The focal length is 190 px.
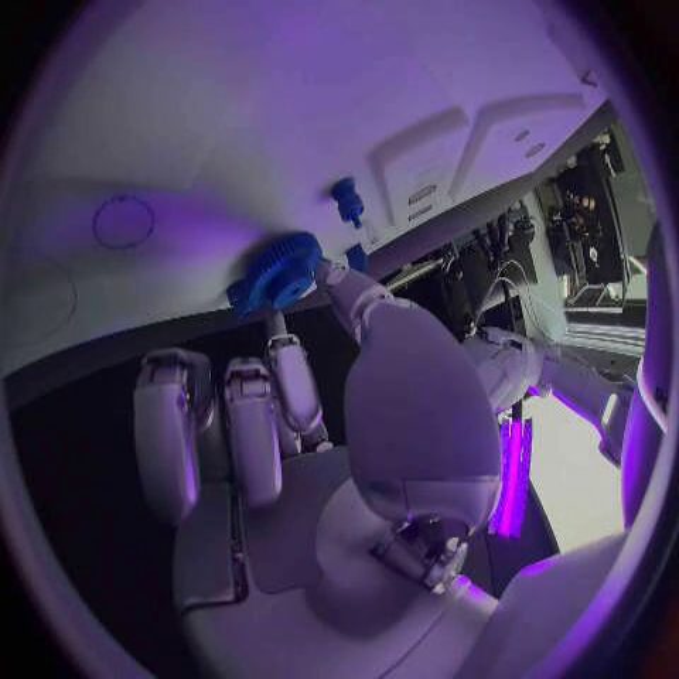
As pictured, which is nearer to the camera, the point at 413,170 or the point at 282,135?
the point at 282,135

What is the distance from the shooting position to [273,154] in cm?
5.5

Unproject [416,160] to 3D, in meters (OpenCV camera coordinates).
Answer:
(0.044, -0.076, 0.079)

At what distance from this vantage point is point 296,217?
101mm

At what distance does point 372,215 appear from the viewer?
0.462 feet

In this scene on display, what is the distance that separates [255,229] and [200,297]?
0.222 ft

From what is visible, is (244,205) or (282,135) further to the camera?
(244,205)

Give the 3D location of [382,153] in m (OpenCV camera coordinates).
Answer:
(0.024, -0.073, 0.074)

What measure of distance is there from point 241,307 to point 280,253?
0.047 m

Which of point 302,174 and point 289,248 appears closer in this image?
point 302,174

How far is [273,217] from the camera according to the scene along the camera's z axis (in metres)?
0.090

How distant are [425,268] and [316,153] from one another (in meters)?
1.585

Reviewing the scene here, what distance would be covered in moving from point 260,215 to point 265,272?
0.034 m

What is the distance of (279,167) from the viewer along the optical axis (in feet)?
0.205

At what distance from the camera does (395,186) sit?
99 millimetres

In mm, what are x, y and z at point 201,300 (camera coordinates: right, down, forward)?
(-101, -24, 125)

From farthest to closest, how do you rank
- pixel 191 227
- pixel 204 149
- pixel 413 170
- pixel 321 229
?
1. pixel 321 229
2. pixel 413 170
3. pixel 191 227
4. pixel 204 149

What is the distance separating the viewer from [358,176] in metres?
0.088

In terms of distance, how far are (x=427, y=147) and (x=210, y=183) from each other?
9.9 cm

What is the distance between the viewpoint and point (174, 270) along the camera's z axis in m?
0.078

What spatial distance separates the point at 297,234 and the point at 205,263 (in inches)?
2.34

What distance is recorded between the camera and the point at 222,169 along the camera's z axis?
49 mm

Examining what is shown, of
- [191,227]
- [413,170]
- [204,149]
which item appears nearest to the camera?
[204,149]
